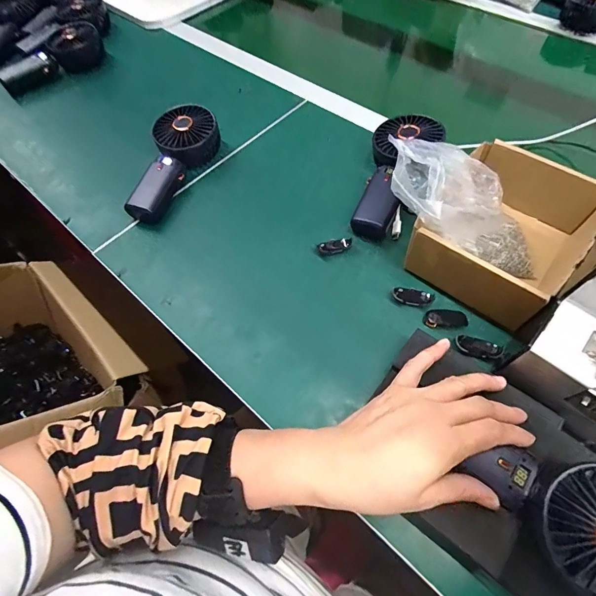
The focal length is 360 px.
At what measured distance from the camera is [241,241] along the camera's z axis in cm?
44.7

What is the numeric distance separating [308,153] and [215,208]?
0.19m

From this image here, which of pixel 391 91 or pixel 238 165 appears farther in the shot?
pixel 391 91

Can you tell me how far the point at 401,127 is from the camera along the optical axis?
0.46 meters

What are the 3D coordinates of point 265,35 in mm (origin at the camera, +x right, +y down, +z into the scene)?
(-87, -692, 945)

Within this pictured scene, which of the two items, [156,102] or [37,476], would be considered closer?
[37,476]

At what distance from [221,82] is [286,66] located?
0.53 metres

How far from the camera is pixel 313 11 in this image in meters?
0.95

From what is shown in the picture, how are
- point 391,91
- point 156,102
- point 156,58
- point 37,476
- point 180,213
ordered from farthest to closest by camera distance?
point 391,91
point 156,102
point 156,58
point 180,213
point 37,476

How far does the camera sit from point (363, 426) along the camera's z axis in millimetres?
267

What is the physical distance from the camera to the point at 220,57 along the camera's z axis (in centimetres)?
60.1

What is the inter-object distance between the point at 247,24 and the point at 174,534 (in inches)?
41.99

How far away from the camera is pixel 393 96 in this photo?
134.0 cm

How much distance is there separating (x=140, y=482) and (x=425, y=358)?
0.779 feet

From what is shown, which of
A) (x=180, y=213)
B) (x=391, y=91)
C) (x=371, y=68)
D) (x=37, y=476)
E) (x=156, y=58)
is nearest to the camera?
(x=37, y=476)

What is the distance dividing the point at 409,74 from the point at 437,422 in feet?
4.60

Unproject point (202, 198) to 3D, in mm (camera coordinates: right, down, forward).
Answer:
(-130, -136, 488)

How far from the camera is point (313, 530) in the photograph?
70.4 centimetres

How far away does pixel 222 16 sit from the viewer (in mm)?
832

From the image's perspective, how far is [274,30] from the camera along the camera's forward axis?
946mm

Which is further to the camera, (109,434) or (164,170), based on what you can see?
(164,170)

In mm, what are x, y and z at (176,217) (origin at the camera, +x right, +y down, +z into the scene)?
(-162, -107, 478)

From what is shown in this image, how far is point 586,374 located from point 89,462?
372 mm
